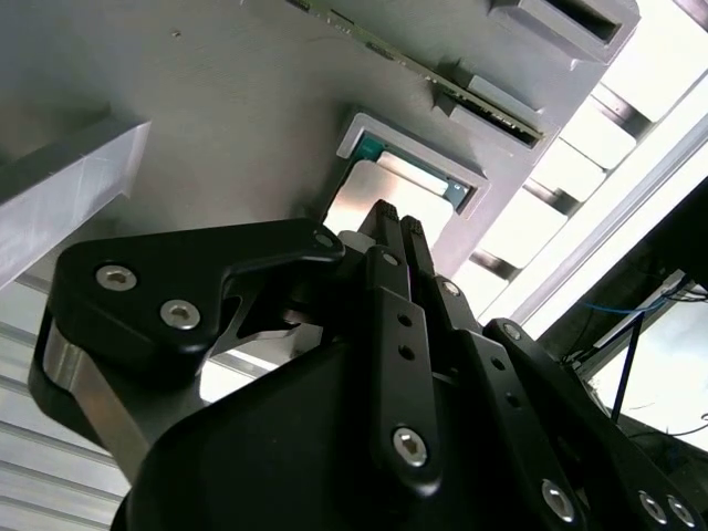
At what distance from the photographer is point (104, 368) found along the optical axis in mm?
71

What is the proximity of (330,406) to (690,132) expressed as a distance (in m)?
0.189

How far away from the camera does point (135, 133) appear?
16.1cm

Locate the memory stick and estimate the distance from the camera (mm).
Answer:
(487, 112), 143 mm

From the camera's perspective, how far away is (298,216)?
0.185 meters

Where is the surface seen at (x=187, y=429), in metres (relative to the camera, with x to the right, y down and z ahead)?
(-0.023, 0.023, 0.060)

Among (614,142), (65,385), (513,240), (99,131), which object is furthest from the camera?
(513,240)

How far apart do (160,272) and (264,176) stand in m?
0.102

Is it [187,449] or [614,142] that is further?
[614,142]

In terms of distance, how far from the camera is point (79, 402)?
0.252 feet

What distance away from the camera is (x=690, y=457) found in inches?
59.76

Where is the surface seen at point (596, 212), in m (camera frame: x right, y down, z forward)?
(0.108, -0.022, 0.193)

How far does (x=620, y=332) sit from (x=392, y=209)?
1.092 meters

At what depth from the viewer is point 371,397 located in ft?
0.232

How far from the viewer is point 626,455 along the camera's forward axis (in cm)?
8.7

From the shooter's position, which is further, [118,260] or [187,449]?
[118,260]

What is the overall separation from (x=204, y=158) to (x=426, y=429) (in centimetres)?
14.1

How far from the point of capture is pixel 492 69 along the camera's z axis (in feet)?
0.509
